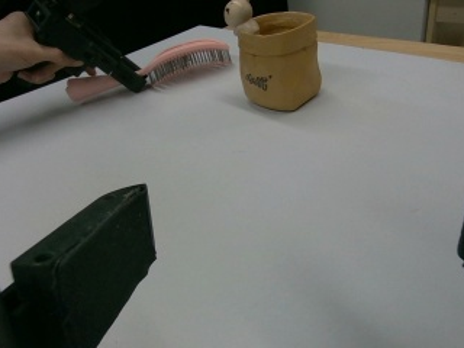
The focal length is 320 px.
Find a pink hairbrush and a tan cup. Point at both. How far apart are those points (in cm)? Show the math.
Pink hairbrush: pixel (200, 54), depth ≈ 43.7 cm
Tan cup: pixel (280, 68), depth ≈ 28.7 cm
Offset across the image ≈ 13.0 cm
Depth offset = 43.7 − 28.7 = 15.0 cm
Straight-line distance = √(offset across the image² + depth offset²) = √(13.0² + 15.0²) = 19.8 cm
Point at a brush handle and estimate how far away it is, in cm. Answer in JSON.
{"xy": [86, 87], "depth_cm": 41.6}
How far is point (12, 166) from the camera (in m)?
0.324
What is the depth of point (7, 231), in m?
0.245
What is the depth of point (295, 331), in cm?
15.1
